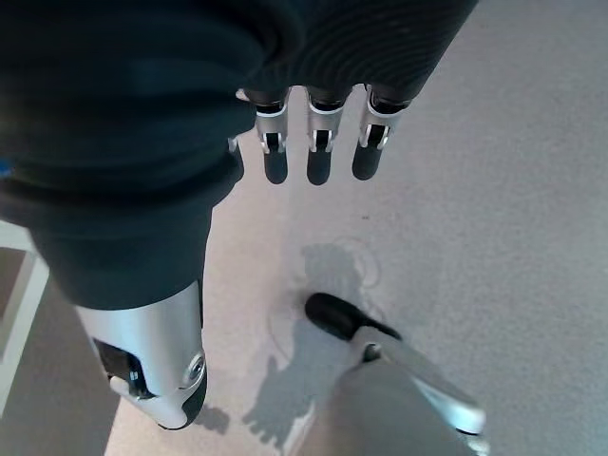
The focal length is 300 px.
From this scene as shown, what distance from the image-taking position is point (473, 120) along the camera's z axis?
2.106 ft

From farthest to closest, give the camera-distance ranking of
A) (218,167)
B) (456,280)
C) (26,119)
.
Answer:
1. (456,280)
2. (218,167)
3. (26,119)

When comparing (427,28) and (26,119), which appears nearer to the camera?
(26,119)

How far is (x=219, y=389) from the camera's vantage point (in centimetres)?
62.0

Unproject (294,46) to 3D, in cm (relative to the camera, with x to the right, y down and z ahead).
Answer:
(0.1, -4.7, 7.3)

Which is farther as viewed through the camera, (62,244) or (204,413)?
(204,413)

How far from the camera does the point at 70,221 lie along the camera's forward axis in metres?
0.060

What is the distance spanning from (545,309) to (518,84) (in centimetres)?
47.0

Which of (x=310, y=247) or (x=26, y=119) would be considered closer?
(x=26, y=119)

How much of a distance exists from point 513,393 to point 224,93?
2.283ft

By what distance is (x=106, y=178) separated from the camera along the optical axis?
0.060 meters

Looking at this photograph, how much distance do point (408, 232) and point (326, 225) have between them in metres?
0.169

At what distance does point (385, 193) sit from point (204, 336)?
493 mm

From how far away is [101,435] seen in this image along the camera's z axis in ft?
2.048

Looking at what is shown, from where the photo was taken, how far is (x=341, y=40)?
0.075 metres

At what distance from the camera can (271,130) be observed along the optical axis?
16.2cm

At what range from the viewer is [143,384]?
0.113 metres

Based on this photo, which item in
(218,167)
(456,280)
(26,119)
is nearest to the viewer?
(26,119)

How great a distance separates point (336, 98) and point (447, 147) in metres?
0.600

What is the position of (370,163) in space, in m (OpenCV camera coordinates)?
(0.048, -0.047, 0.181)

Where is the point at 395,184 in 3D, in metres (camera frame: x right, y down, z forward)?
(0.226, -0.122, 0.642)

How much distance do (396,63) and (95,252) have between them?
94mm

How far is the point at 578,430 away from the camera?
0.508 m
